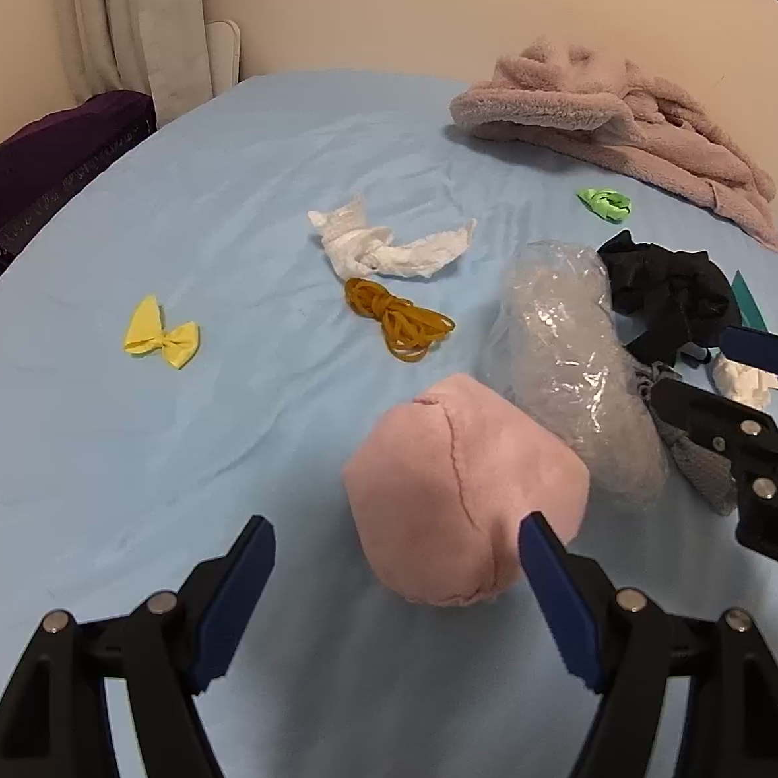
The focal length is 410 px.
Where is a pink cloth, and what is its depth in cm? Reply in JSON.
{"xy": [443, 484], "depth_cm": 14.4}
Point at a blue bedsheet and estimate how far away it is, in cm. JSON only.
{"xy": [64, 472], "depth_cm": 20.1}
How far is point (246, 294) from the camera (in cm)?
27.0
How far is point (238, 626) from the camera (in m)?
0.082
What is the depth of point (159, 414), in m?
0.223
